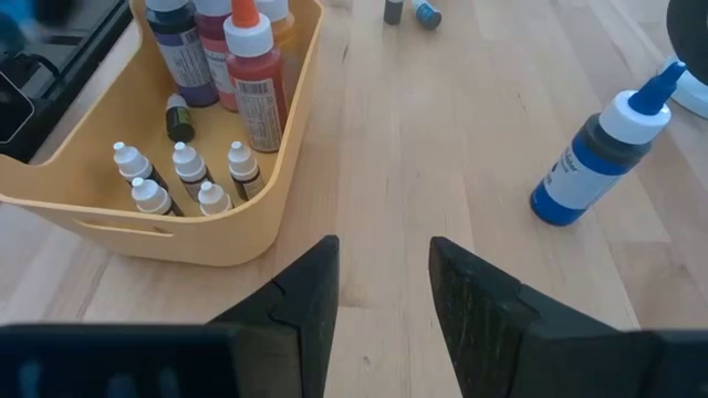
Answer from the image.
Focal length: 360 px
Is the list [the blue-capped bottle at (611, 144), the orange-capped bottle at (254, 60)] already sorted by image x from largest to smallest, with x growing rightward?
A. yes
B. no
A
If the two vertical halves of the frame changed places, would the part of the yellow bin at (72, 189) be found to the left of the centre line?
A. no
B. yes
A
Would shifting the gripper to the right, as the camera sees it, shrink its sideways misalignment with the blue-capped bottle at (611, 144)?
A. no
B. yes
B
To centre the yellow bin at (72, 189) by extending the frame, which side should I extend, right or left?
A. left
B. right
A
